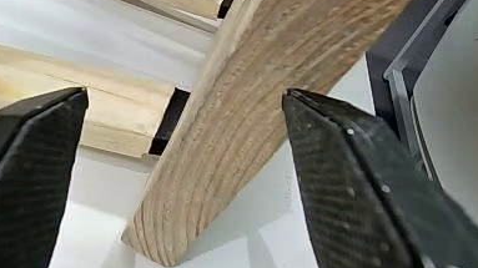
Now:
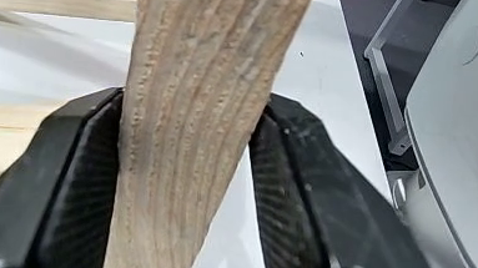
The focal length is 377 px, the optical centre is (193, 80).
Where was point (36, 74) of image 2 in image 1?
[27, 33]
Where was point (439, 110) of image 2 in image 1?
[449, 92]
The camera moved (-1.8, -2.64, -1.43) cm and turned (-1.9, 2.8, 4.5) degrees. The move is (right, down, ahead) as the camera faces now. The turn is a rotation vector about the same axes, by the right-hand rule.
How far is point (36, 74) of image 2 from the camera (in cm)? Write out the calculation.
Match in image 1: (27, 33)
Lens distortion: small
Corrected for the turn = (27, 33) rotated by (1.9, -2.8, -4.5) degrees = (0, 33)
Disparity in y = 33 − 74 = -41 px
Pixels from centre = 33 − 80 = -47 px
Depth = (focal length × move down − pixels from centre × move ahead) ÷ disparity = (377 × (-2.64) − (-47) × (-1.43)) ÷ (-41) = (-995.28 − 67.21) ÷ (-41) = -1062.49 ÷ (-41) = 25.9 cm
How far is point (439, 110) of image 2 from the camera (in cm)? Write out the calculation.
Match in image 1: (449, 92)
Lens distortion: small
Corrected for the turn = (449, 92) rotated by (1.9, -2.8, -4.5) degrees = (423, 61)
Disparity in y = 61 − 110 = -49 px
Pixels from centre = 61 − 80 = -19 px
Depth = (focal length × move down − pixels from centre × move ahead) ÷ disparity = (377 × (-2.64) − (-19) × (-1.43)) ÷ (-49) = (-995.28 − 27.17) ÷ (-49) = -1022.45 ÷ (-49) = 20.9 cm
